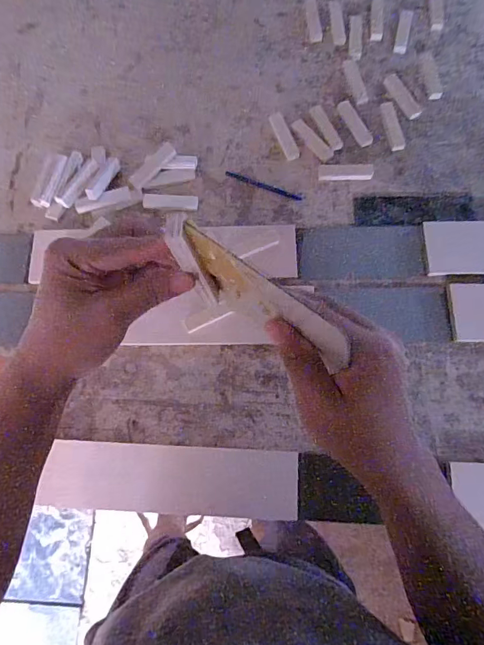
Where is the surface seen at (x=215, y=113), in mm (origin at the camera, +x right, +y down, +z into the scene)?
(-46, -365, 708)

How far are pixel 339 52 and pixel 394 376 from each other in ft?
1.936

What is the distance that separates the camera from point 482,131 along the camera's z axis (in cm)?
69.9

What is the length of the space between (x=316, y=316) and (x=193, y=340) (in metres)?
0.191

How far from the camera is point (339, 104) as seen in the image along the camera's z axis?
70.9 cm

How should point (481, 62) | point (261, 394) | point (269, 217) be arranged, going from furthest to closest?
point (481, 62), point (269, 217), point (261, 394)

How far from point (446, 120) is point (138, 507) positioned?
0.806m

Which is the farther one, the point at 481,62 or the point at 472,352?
the point at 481,62

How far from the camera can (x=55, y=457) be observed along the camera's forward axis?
0.574 m

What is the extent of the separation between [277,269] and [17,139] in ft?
1.650

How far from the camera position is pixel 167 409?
1.942 feet

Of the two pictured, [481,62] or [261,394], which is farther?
[481,62]

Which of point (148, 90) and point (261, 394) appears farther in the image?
point (148, 90)

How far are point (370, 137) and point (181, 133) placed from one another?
32.4cm

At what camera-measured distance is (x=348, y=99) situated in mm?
710

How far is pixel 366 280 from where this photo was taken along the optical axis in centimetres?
63.9

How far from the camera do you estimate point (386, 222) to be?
2.173 ft

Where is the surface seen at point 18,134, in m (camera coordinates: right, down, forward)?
(-0.387, -0.326, 0.702)

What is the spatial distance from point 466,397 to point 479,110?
1.649ft

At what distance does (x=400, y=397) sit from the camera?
588 mm

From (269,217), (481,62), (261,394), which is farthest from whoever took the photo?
(481,62)

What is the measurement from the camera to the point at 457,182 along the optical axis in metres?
0.666

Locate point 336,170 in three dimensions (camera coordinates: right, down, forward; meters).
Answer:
(0.158, -0.254, 0.677)
